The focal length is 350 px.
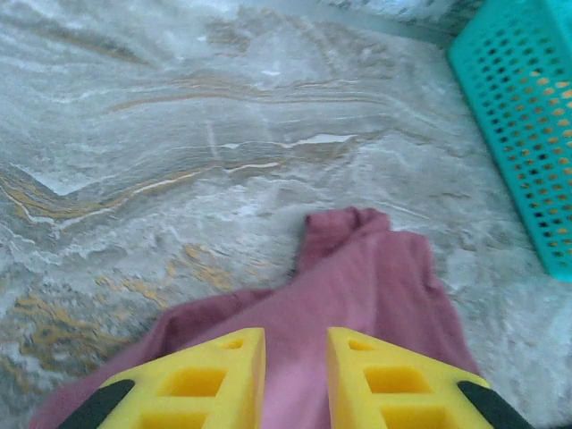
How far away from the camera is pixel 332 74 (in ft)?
0.904

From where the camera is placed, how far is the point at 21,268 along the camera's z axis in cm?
13.3

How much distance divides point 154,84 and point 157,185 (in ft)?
0.193

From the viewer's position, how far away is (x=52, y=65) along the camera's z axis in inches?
6.40

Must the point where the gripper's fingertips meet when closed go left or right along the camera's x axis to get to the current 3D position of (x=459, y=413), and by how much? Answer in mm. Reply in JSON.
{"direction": "right", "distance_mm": 25}

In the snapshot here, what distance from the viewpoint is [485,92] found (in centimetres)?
36.5

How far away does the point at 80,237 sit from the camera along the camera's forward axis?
0.147 metres

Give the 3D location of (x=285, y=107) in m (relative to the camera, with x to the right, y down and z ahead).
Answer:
(-0.003, -0.072, 0.236)

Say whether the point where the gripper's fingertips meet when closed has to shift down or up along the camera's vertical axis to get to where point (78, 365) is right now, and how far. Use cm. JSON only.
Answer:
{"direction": "down", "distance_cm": 2.3}

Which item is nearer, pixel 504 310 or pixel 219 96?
pixel 219 96

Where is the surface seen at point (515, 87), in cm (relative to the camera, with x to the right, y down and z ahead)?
(21.9, -12.5, 33.8)

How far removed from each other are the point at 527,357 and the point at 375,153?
0.221m

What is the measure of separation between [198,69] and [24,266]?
138 mm

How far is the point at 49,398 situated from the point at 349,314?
0.441 feet

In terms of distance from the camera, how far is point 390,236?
224mm

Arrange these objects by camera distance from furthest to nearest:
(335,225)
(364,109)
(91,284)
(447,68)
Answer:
(447,68)
(364,109)
(335,225)
(91,284)

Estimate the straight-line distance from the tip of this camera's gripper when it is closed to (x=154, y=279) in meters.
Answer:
0.090

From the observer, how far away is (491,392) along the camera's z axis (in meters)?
0.060

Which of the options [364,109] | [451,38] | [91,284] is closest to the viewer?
[91,284]

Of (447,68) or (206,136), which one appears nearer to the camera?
(206,136)

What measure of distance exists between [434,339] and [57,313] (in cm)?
20.7

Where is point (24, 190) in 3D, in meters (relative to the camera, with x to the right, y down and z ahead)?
(-0.108, -0.010, 0.141)

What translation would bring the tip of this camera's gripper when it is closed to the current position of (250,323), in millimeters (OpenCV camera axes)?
(-19, 12, 59)

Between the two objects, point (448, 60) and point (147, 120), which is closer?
point (147, 120)

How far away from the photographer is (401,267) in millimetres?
220

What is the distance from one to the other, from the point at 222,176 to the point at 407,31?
29.4 cm

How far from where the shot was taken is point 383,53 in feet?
1.076
